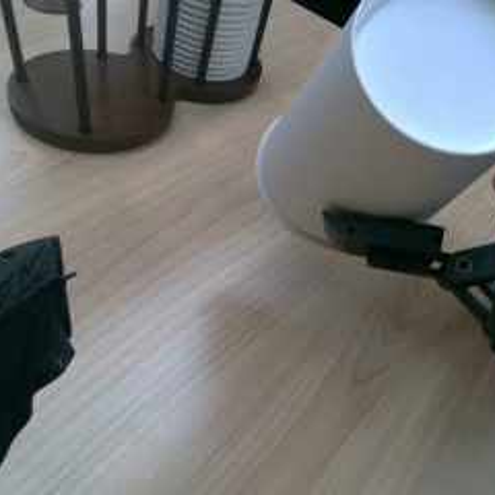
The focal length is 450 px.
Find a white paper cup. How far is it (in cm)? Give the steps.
Position in the image: (427, 93)
Opposite edges: (342, 33), (466, 185)
Apparent size = sqrt((466 - 342)^2 + (185 - 33)^2) = 196 px
Physical size ≈ 6.0 cm
Distance = focal length * physical size / apparent size = 450 * 6.0 / 196 = 13.8 cm
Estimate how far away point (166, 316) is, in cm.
21.2
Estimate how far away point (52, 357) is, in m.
0.085
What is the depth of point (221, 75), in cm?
33.3
